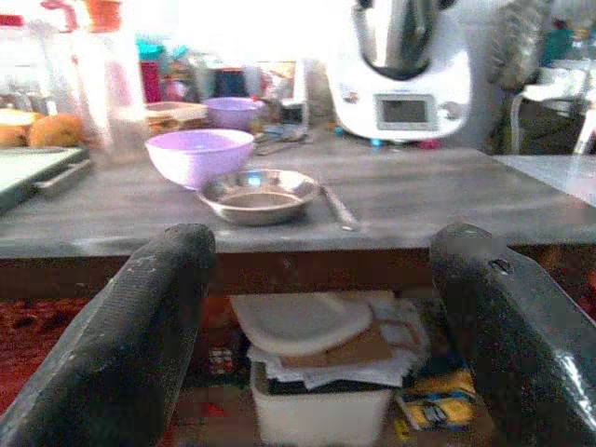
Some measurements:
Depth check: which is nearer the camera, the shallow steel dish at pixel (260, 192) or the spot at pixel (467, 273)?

The spot at pixel (467, 273).

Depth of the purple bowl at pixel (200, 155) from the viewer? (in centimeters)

45.2 centimeters.

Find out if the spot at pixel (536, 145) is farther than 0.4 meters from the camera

Yep.

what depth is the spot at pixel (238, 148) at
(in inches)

18.5 inches.

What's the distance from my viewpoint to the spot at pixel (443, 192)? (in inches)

19.8 inches.

